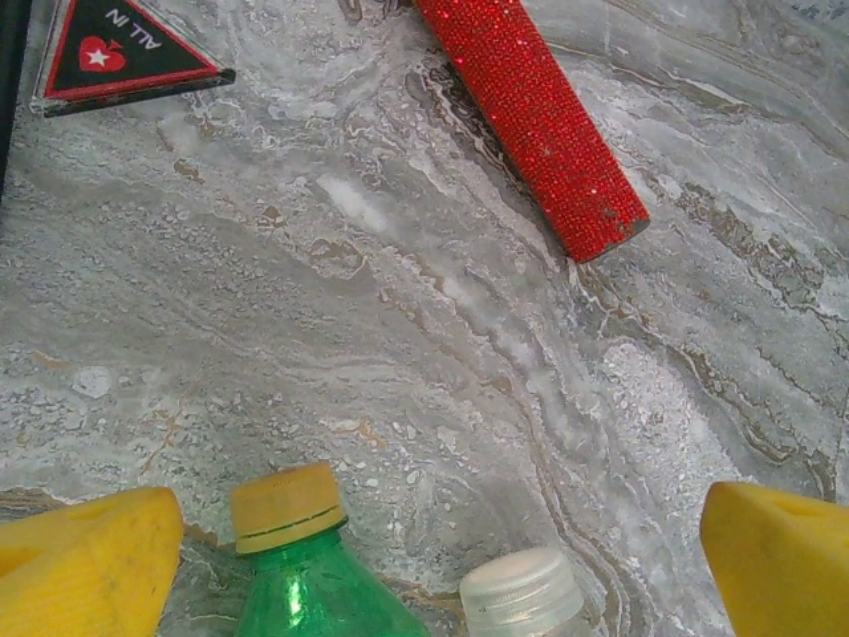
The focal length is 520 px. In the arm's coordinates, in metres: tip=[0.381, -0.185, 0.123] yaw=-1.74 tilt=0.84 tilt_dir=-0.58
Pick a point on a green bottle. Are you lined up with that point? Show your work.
Green bottle: at (308, 591)
Going straight down, the gripper lands at: (347, 502)
Gap right in the picture ~ -0.010 m
Gap up in the picture ~ -0.022 m
Picture right, in the arm's axes = (cos(yaw), sin(yaw)) = (cos(-1.74), sin(-1.74)) = (-0.168, -0.986)
Picture up, in the arm's axes = (-sin(yaw), cos(yaw)) = (0.986, -0.168)
Move = gap right * picture right + gap up * picture up = -0.010 * (-0.168, -0.986) + (-0.022) * (0.986, -0.168) = (-0.020, 0.014) m
Target = tip + move = (0.381, -0.185) + (-0.020, 0.014) = (0.361, -0.171) m
Distance to move = sqrt((-0.020)**2 + 0.014**2) = 0.024 m
Lined up (within 0.02 m)? 0.024 >= 0.02, so no
